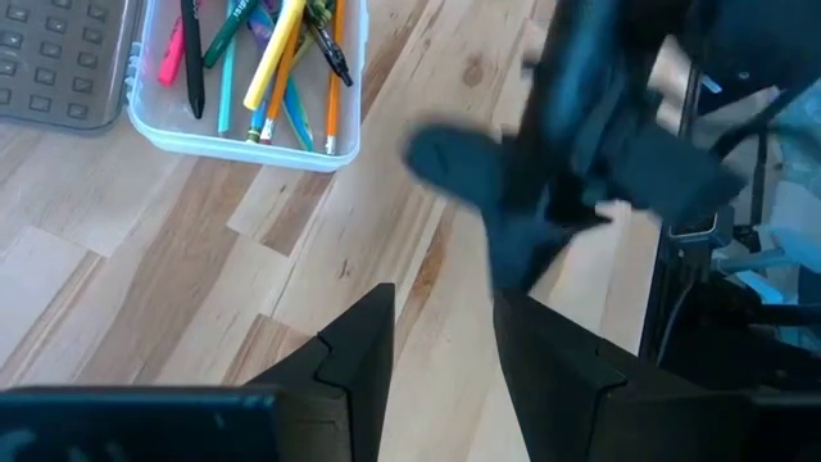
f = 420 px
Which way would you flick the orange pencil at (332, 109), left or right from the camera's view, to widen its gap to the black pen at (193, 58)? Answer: right
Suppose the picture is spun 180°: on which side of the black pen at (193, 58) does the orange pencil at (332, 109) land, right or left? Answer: left
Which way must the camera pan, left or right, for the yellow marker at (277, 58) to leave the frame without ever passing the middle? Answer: right
